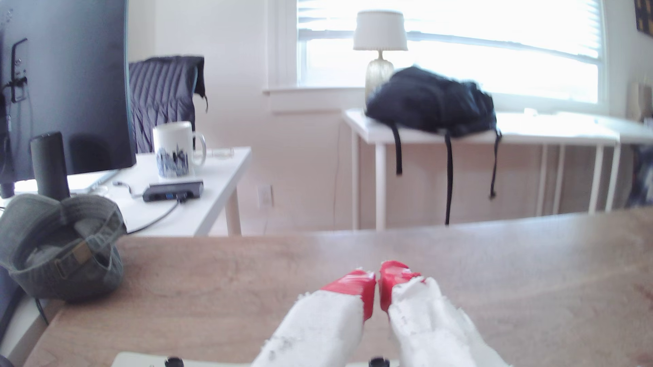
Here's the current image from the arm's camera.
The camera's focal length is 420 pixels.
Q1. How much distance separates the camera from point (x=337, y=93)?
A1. 201.6cm.

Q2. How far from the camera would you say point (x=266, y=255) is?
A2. 48.6cm.

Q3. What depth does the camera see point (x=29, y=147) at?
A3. 56.5cm.

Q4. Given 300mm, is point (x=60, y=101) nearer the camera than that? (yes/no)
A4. No.

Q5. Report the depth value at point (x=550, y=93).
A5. 210.9cm.

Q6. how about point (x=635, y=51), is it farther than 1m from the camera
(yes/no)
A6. Yes.

